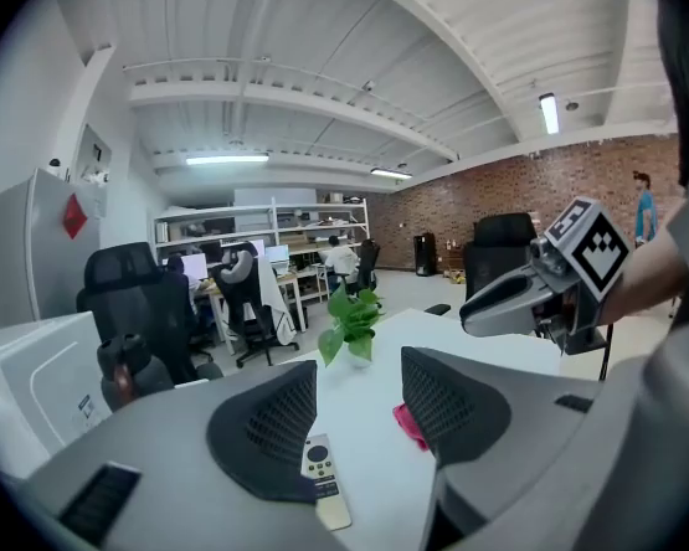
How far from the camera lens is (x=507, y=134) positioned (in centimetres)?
216.0

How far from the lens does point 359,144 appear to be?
2990mm

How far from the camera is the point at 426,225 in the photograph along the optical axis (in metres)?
4.610

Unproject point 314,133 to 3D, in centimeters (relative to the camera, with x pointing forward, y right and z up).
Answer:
(247.5, -50.5, 223.6)

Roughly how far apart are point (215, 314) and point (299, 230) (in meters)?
1.879

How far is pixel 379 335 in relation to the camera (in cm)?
63.3

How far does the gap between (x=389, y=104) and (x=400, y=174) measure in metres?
2.002

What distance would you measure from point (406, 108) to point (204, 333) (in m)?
3.950

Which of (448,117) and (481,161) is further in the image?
(481,161)

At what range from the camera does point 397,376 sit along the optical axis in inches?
16.61

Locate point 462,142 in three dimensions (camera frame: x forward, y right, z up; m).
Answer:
(2.757, 2.323, 2.637)

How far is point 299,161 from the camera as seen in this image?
315.9cm

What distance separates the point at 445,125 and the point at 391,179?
2.633 meters

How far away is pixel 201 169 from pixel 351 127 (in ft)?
8.826

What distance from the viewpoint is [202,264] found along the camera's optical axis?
2176mm

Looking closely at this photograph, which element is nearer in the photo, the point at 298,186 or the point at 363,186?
the point at 298,186

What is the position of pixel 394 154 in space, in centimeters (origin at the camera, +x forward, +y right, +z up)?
(348.9, 105.8, 263.2)

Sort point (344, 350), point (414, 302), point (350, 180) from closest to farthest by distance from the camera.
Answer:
point (344, 350), point (414, 302), point (350, 180)

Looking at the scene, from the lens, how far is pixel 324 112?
5.693 ft

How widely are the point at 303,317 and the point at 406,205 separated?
4.367m

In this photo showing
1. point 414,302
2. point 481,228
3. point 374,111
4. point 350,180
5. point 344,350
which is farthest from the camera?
point 350,180

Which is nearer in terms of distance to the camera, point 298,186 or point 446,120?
point 446,120

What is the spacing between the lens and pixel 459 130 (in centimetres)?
232.4
